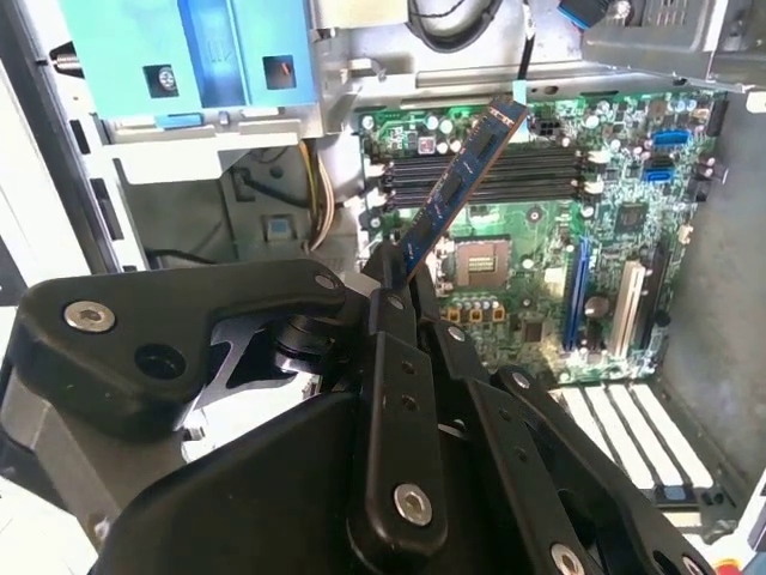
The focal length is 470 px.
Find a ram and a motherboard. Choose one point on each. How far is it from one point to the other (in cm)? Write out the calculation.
Ram: at (461, 180), depth ≈ 13.8 cm
Motherboard: at (539, 265), depth ≈ 37.1 cm
Difference in the image plane ≈ 10.1 cm
Depth difference = 37.1 - 13.8 = 23.3 cm
Straight-line distance = √(difference in the image plane² + depth difference²) = √(10.1² + 23.3²) = 25.4 cm
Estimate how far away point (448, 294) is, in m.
0.38
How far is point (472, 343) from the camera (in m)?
0.12
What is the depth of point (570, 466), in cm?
9.6
